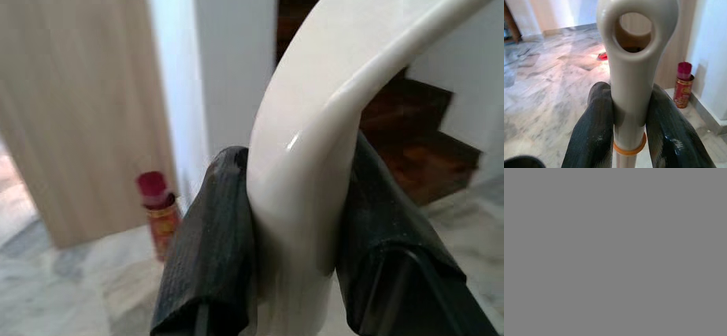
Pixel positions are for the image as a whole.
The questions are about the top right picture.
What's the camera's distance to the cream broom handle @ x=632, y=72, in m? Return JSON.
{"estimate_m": 0.063}
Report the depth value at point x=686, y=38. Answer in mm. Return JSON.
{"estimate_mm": 958}
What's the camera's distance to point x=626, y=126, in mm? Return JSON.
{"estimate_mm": 85}
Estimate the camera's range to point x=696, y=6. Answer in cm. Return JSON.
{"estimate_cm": 85.9}
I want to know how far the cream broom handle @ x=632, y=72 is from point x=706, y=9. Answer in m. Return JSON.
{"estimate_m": 0.992}
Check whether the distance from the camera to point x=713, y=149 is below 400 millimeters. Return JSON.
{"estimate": false}
